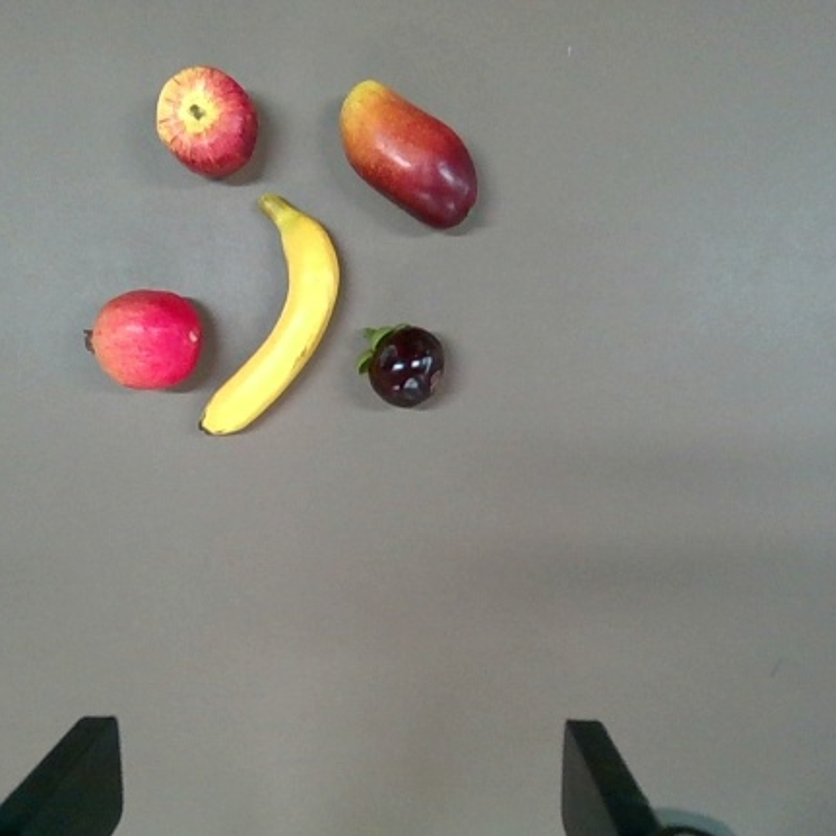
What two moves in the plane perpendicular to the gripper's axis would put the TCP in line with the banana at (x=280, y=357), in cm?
7.2 centimetres to the left, 11.4 centimetres up

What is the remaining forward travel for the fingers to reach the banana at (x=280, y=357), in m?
0.418 metres

